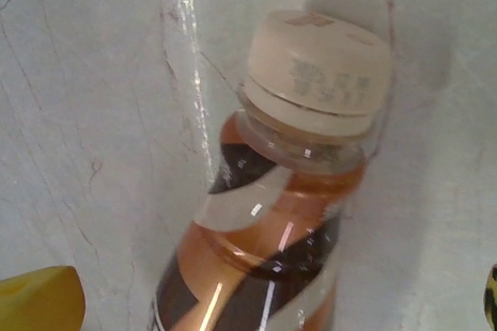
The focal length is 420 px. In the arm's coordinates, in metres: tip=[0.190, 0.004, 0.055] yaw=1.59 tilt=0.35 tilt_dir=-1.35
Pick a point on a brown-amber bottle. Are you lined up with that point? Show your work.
Brown-amber bottle: at (261, 278)
Going straight down, the gripper lands at: (292, 263)
Gap right in the image ≈ -0.007 m
Gap up in the image ≈ -0.004 m
Image right, in the arm's axes = (cos(yaw), sin(yaw)) = (cos(1.59), sin(1.59)) = (-0.019, 1.000)
Image up, in the arm's axes = (-sin(yaw), cos(yaw)) = (-1.000, -0.019)
Move = gap right * image right + gap up * image up = -0.007 * (-0.019, 1.000) + (-0.004) * (-1.000, -0.019) = (0.004, -0.007) m
Goal = tip + move = (0.190, 0.004) + (0.004, -0.007) = (0.194, -0.003) m
Length of the move = sqrt(0.004^2 + (-0.007)^2) = 0.008 m
Lined up (within 0.02 m)? 0.008 < 0.02, so yes
